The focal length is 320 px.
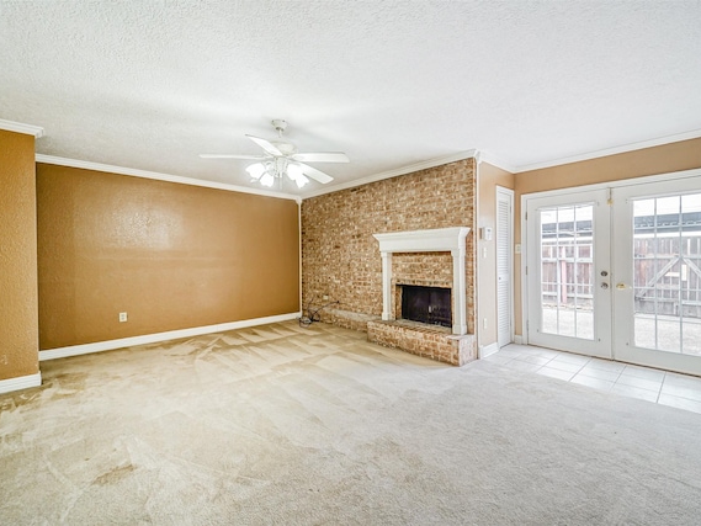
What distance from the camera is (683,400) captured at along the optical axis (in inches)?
112

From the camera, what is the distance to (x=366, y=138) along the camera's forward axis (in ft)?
11.9

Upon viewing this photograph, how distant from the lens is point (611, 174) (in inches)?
154

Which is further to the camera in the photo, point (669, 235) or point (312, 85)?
point (669, 235)

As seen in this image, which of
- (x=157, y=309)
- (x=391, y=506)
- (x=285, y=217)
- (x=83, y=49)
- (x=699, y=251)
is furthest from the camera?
(x=285, y=217)

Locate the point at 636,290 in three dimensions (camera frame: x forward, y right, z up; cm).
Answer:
(376, 342, -32)

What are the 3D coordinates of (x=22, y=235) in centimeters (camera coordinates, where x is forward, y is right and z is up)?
(335, -328, 27)

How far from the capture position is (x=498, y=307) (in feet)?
14.8

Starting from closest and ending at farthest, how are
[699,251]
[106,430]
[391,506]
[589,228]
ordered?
1. [391,506]
2. [106,430]
3. [699,251]
4. [589,228]

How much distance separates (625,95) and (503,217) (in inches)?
84.4

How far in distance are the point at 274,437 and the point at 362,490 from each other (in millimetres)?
835

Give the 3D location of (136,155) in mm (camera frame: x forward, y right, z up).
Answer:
(4292, -2783, 1396)

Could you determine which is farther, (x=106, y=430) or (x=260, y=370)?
(x=260, y=370)

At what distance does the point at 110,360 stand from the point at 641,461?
5.45 metres

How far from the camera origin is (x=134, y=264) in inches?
196

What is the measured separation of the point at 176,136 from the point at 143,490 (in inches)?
128

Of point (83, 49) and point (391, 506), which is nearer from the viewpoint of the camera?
point (391, 506)

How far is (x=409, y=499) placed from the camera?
1.76 metres

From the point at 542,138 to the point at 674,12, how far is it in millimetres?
1917

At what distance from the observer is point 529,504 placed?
1702 mm

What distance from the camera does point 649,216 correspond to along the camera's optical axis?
144 inches

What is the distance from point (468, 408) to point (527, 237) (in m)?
2.97

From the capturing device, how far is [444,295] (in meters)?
4.59
